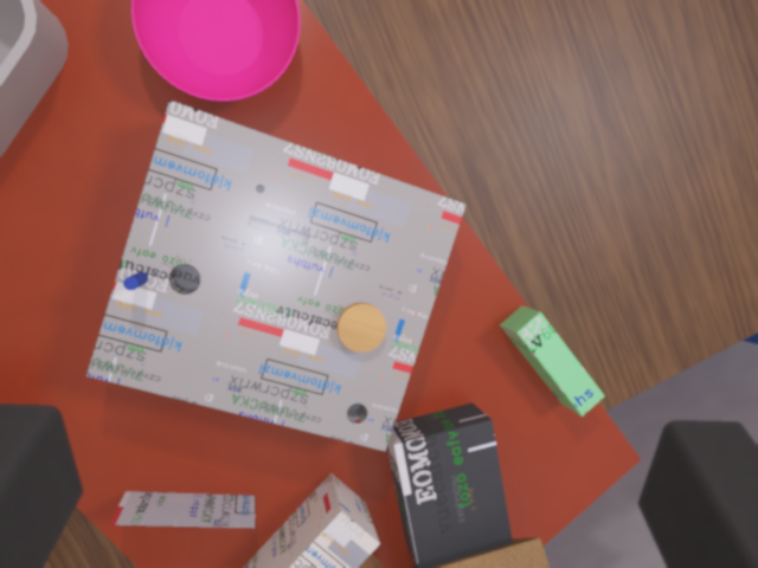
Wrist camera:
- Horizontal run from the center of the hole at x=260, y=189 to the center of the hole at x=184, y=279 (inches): 2.8
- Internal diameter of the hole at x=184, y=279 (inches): 0.8
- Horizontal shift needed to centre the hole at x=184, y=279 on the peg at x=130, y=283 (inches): 1.0
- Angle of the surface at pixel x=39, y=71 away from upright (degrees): 0
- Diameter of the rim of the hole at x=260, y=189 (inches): 0.2
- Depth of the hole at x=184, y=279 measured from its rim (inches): 1.1
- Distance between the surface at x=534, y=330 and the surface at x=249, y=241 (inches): 8.5
